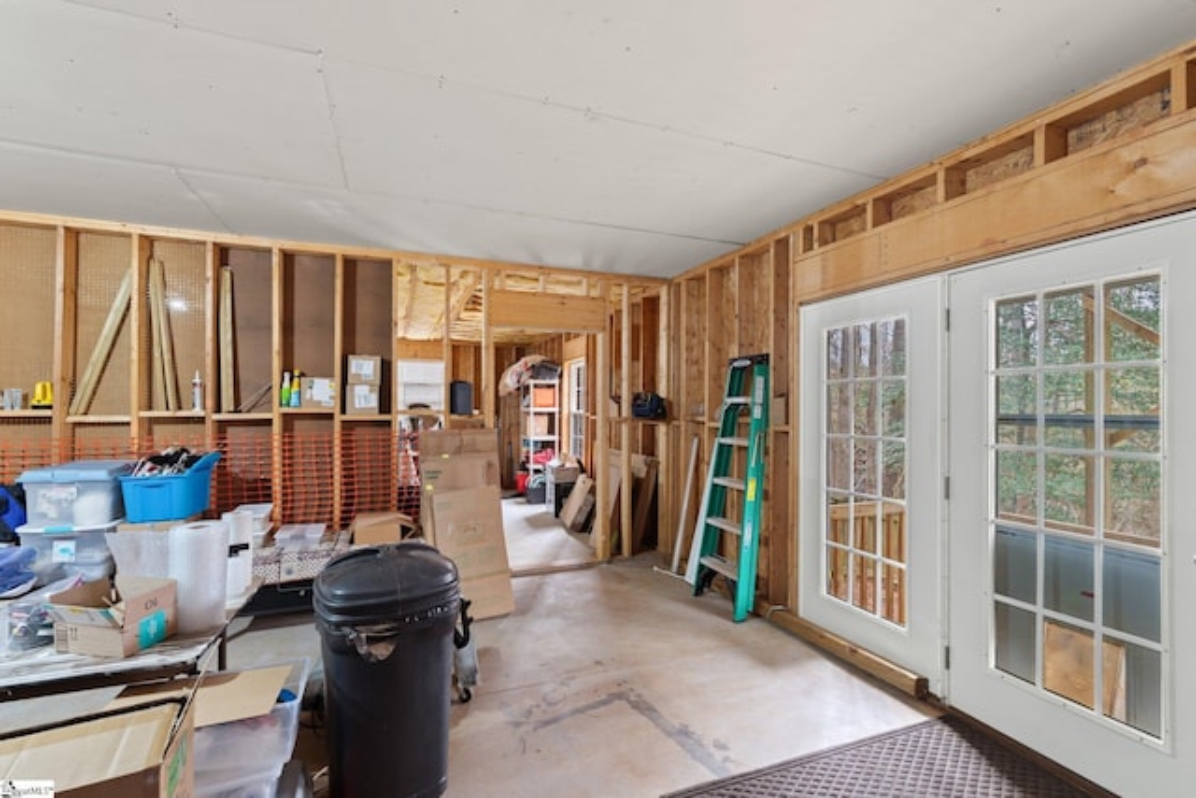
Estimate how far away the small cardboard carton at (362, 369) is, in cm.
432.8
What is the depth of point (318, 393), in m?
4.242
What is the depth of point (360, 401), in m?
4.320
